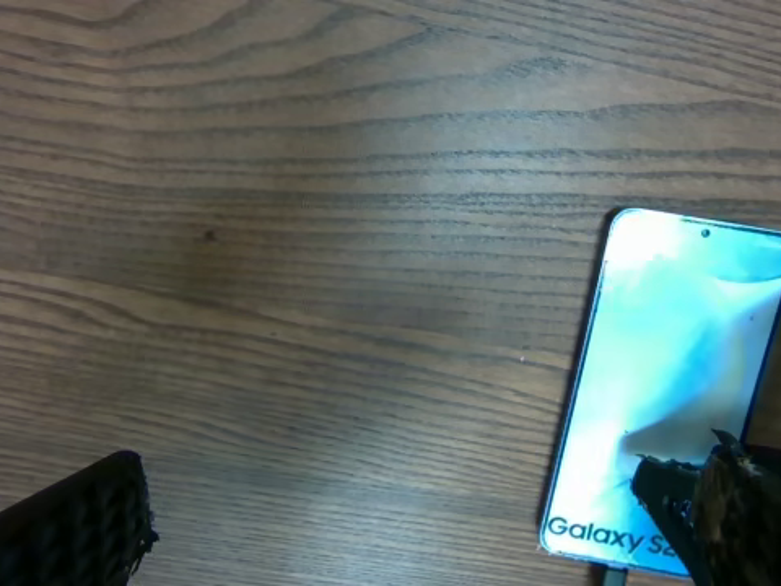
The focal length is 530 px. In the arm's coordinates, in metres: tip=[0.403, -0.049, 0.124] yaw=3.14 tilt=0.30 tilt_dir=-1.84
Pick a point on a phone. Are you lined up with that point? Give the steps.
Phone: pixel (669, 383)
Where the gripper would land: (379, 322)
Error right in the image ≈ 0.126 m
Error up in the image ≈ -0.027 m
Image right, in the arm's axes = (cos(yaw), sin(yaw)) = (cos(3.14), sin(3.14)) = (-1.000, 0.002)
Image up, in the arm's axes = (-sin(yaw), cos(yaw)) = (-0.002, -1.000)
Move = error right * image right + error up * image up = 0.126 * (-1.000, 0.002) + (-0.027) * (-0.002, -1.000) = (-0.126, 0.027) m
Target = tip + move = (0.403, -0.049) + (-0.126, 0.027) = (0.277, -0.022) m
Length of the move = sqrt((-0.126)^2 + 0.027^2) = 0.129 m
Lined up (within 0.02 m)? 0.129 >= 0.02, so no
